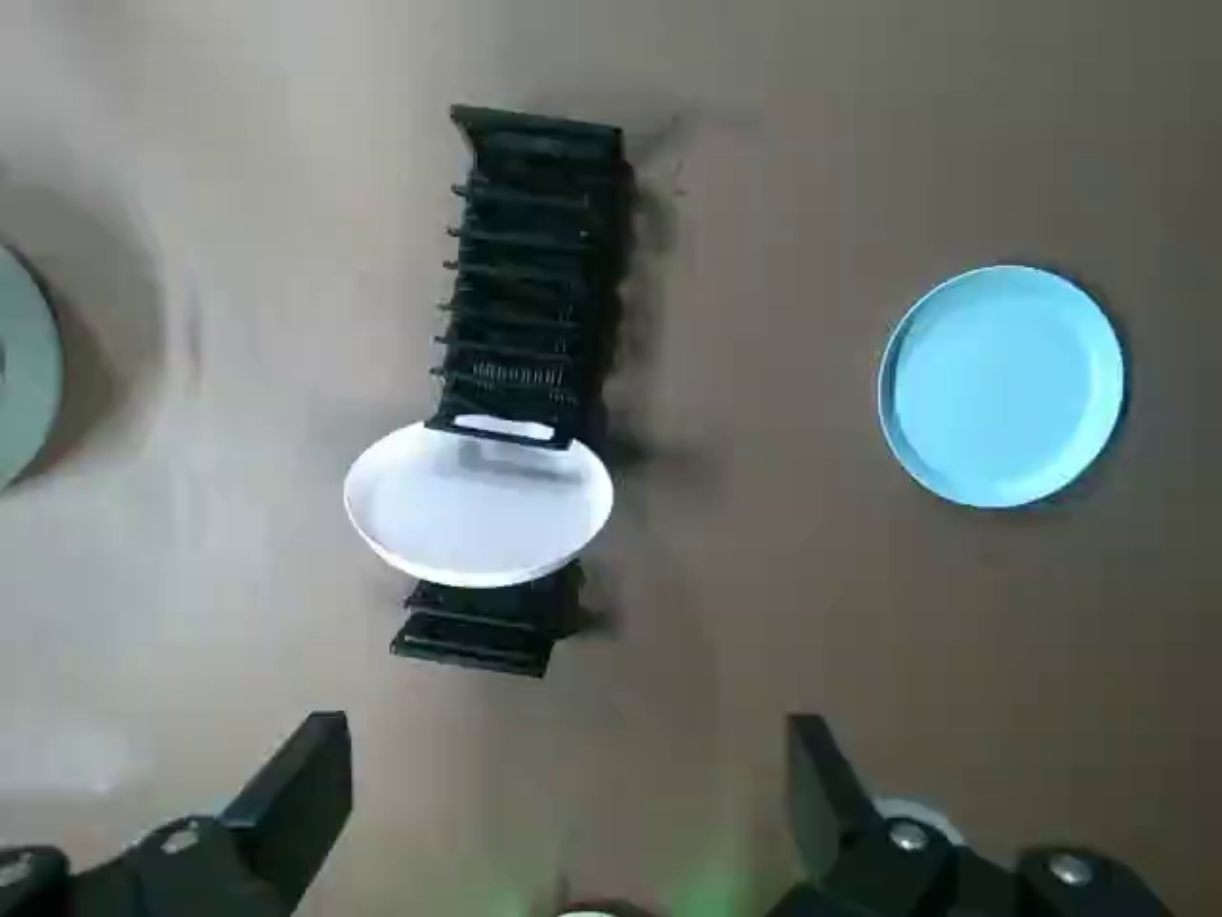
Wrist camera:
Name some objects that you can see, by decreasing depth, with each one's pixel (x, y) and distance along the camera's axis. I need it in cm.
- light blue plate: [999, 386]; 57.7 cm
- light blue plate: [31, 356]; 57.5 cm
- black dish rack: [533, 308]; 55.9 cm
- white plate: [436, 507]; 52.5 cm

